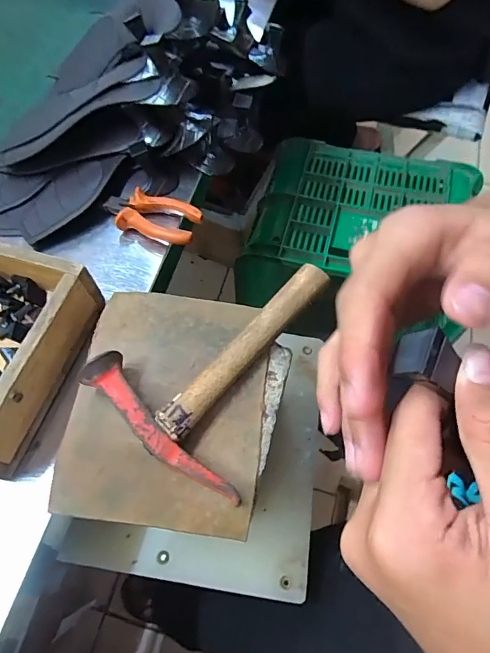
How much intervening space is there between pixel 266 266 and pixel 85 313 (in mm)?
380

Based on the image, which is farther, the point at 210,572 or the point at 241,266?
the point at 241,266

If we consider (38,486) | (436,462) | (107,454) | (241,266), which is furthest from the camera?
(241,266)

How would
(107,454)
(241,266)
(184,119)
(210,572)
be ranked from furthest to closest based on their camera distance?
(241,266) > (184,119) > (210,572) > (107,454)

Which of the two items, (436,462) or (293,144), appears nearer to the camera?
(436,462)

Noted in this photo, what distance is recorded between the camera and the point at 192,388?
1.039 ft

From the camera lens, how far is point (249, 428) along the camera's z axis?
0.325 metres

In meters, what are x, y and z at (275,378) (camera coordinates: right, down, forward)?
(0.025, 0.043, 0.346)

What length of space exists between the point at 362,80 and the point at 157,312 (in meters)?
0.695

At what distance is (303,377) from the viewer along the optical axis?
1.626 feet

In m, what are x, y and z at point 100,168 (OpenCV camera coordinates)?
(-0.159, -0.174, 0.463)

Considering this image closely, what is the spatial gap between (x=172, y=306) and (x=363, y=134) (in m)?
0.790

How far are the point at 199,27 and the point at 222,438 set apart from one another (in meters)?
0.391

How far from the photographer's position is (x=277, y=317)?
0.349 metres

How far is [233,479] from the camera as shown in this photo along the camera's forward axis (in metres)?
0.309

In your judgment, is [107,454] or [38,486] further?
[38,486]

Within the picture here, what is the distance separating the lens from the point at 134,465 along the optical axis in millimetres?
315

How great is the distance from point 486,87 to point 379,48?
230mm

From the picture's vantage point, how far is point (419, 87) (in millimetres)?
777

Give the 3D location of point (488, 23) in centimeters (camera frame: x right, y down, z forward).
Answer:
(37.7, -46.9, 64.7)

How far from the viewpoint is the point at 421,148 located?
3.089 feet

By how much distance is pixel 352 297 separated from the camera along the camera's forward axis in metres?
0.154

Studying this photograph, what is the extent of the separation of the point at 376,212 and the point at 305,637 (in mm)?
630
